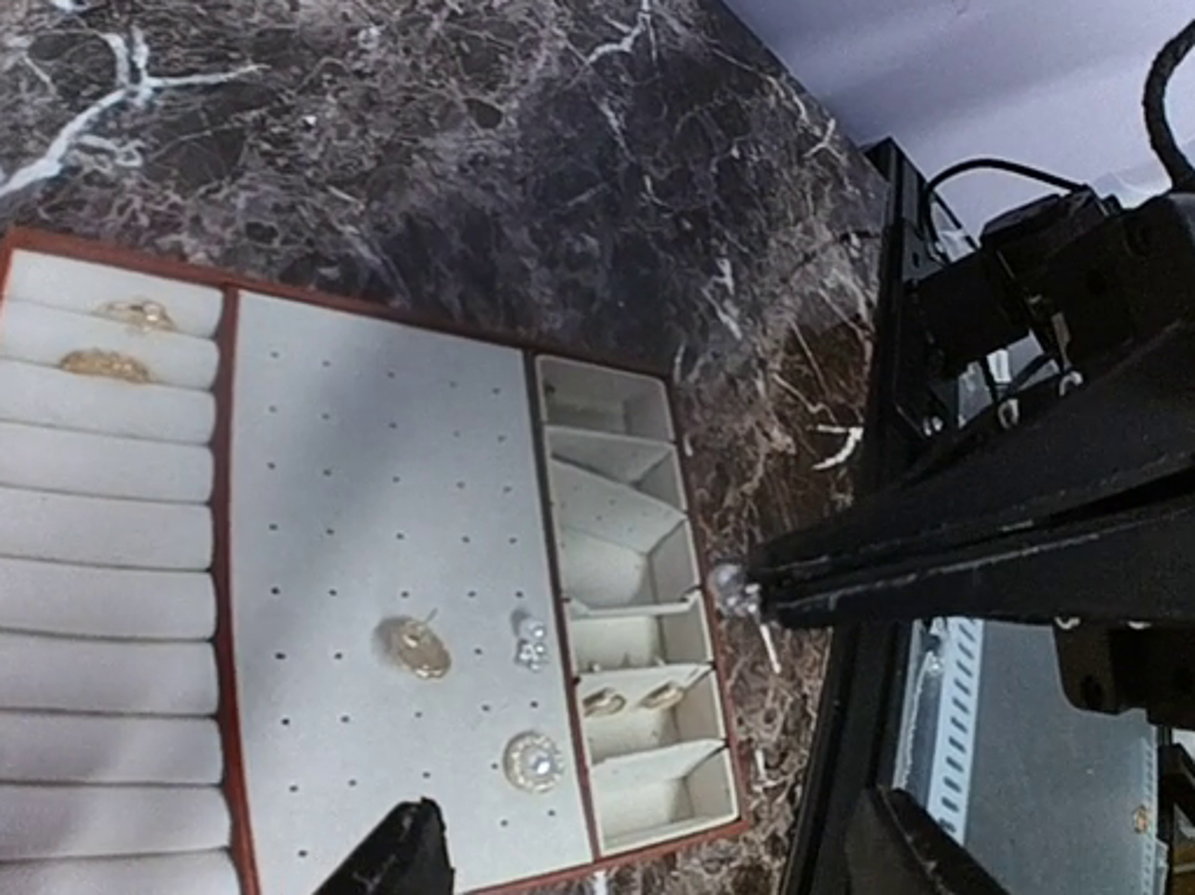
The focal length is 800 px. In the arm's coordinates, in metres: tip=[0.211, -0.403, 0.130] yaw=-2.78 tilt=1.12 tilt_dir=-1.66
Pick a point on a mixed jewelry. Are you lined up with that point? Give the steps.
Mixed jewelry: at (417, 650)
Where the gripper would land if lowered vertically: (366, 823)
Gap right in the image ≈ 0.007 m
Gap up in the image ≈ 0.041 m
Image right, in the arm's axes = (cos(yaw), sin(yaw)) = (cos(-2.78), sin(-2.78)) = (-0.935, -0.354)
Image up, in the arm's axes = (-sin(yaw), cos(yaw)) = (0.354, -0.935)
Move = gap right * image right + gap up * image up = 0.007 * (-0.935, -0.354) + 0.041 * (0.354, -0.935) = (0.008, -0.041) m
New position = tip + move = (0.211, -0.403) + (0.008, -0.041) = (0.219, -0.444) m
Length of the move = sqrt(0.008^2 + (-0.041)^2) = 0.042 m
Lined up (within 0.02 m)? 0.042 >= 0.02, so no
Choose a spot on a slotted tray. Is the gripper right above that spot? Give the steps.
Slotted tray: at (354, 456)
Where the gripper would land if lowered vertically: (366, 823)
Gap right in the image ≈ -0.013 m
Gap up in the image ≈ 0.086 m
Image right, in the arm's axes = (cos(yaw), sin(yaw)) = (cos(-2.78), sin(-2.78)) = (-0.935, -0.354)
Image up, in the arm's axes = (-sin(yaw), cos(yaw)) = (0.354, -0.935)
Move = gap right * image right + gap up * image up = -0.013 * (-0.935, -0.354) + 0.086 * (0.354, -0.935) = (0.043, -0.076) m
New position = tip + move = (0.211, -0.403) + (0.043, -0.076) = (0.254, -0.479) m
Length of the move = sqrt(0.043^2 + (-0.076)^2) = 0.087 m
Lined up (within 0.02 m)? 0.087 >= 0.02, so no
